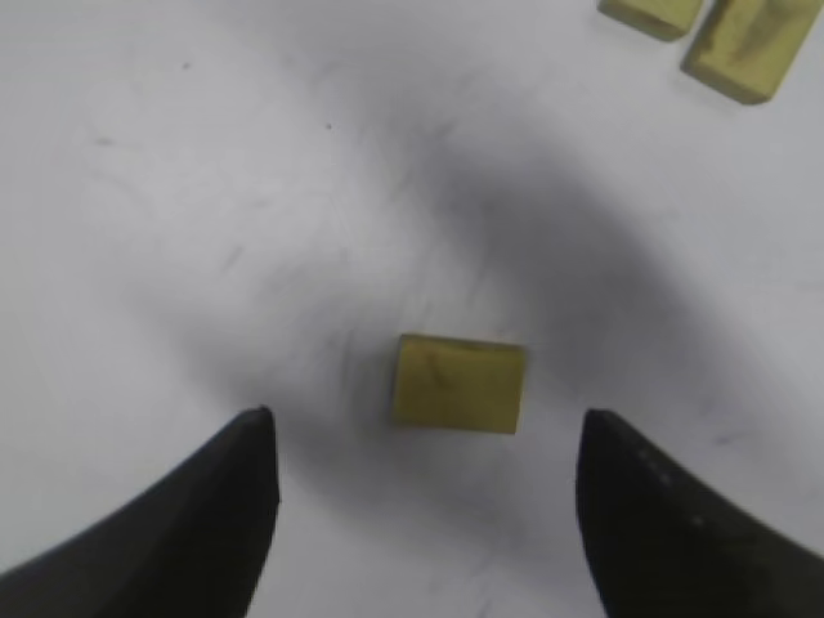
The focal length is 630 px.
What is the remaining forward travel for the fingers to reach the yellow eraser near (453, 383)? No need to be exact.
0.04 m.
